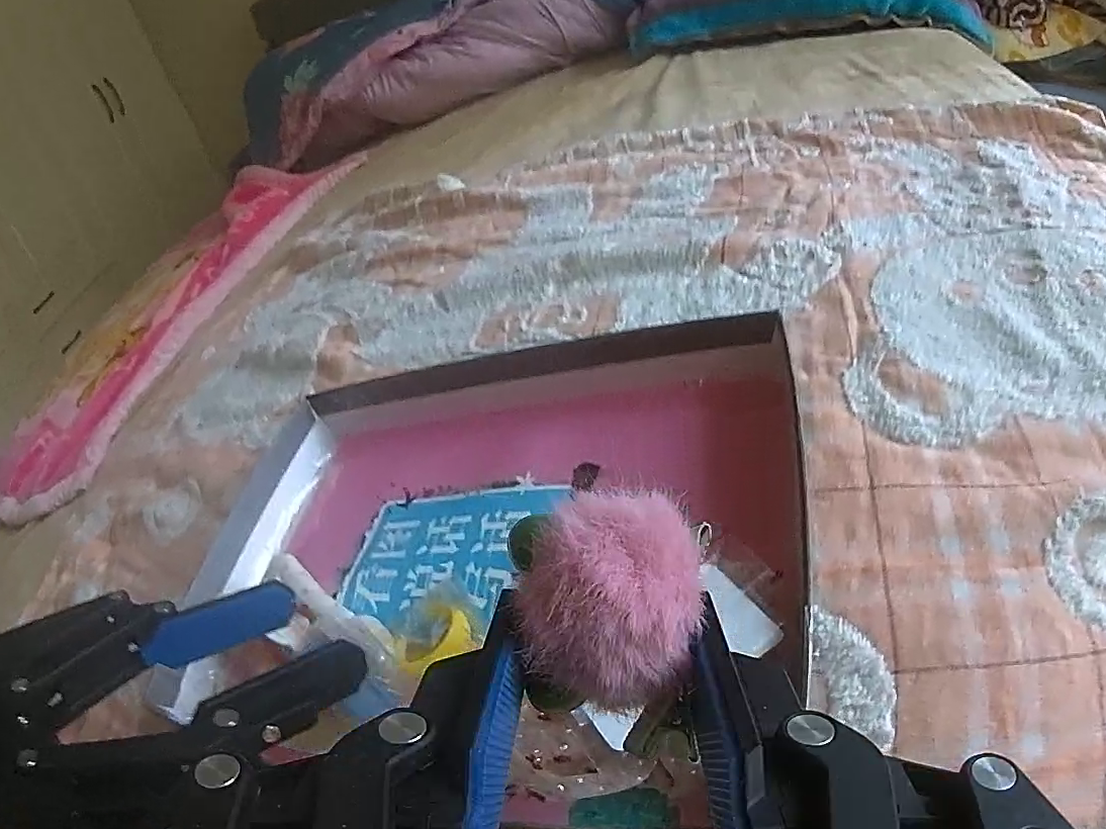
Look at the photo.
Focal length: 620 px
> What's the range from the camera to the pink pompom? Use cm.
9.6 centimetres.
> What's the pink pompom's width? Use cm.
3.2 centimetres.
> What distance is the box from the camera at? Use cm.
30.1 centimetres.
